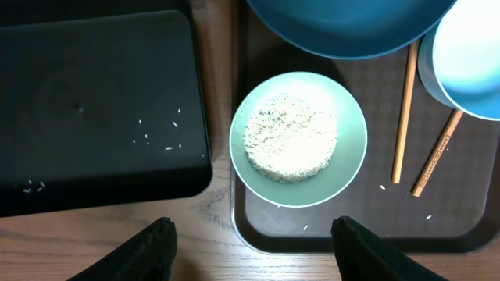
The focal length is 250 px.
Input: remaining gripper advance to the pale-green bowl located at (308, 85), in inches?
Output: 6.4 in
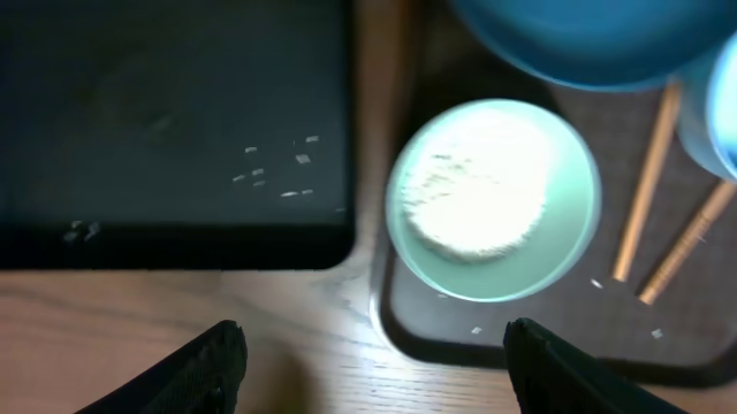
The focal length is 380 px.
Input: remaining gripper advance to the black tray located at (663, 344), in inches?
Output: 5.5 in
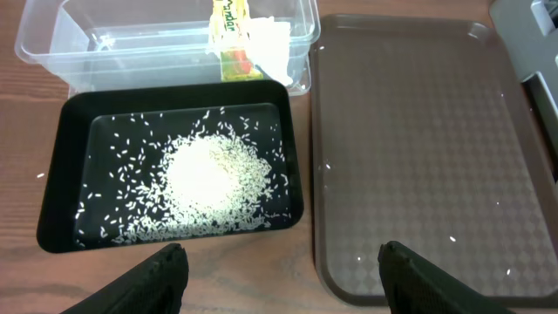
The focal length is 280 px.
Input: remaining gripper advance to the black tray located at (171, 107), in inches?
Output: 11.4 in
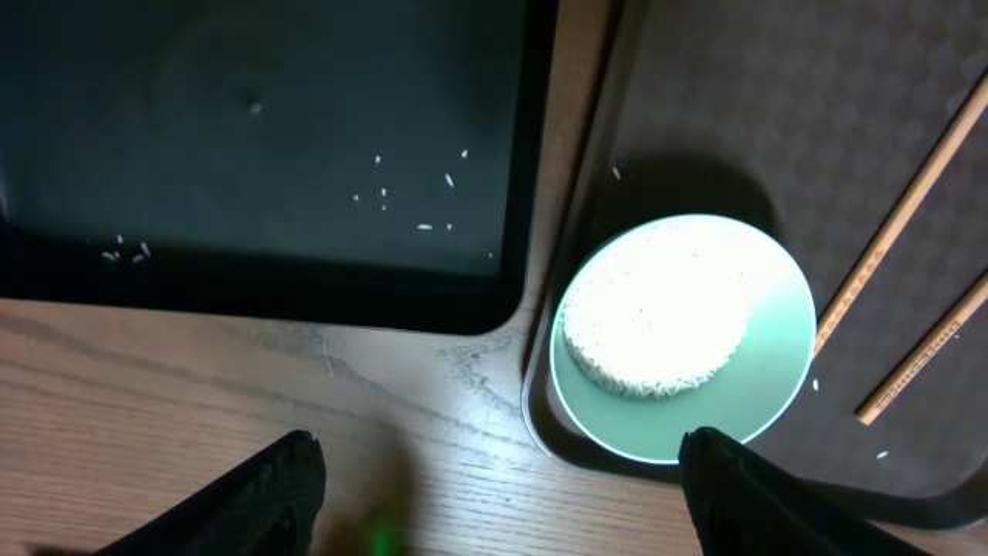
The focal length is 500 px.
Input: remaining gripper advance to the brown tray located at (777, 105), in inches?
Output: 7.0 in
